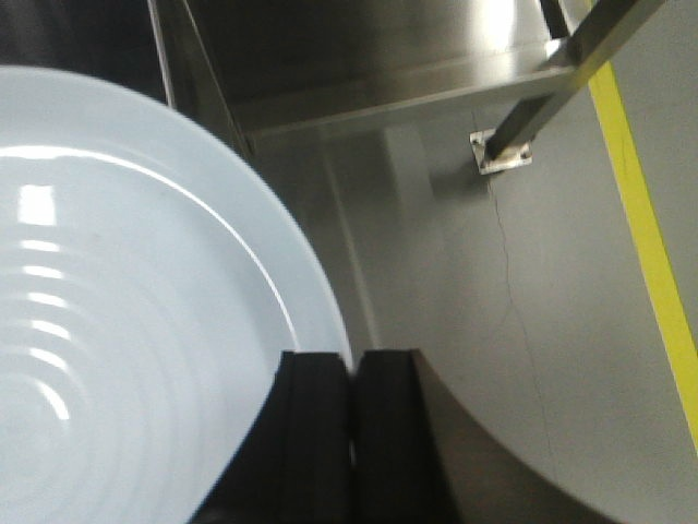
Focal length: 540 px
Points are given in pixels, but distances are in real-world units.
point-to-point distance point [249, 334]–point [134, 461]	0.047 meters
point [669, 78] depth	1.155 meters
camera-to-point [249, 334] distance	0.154 meters
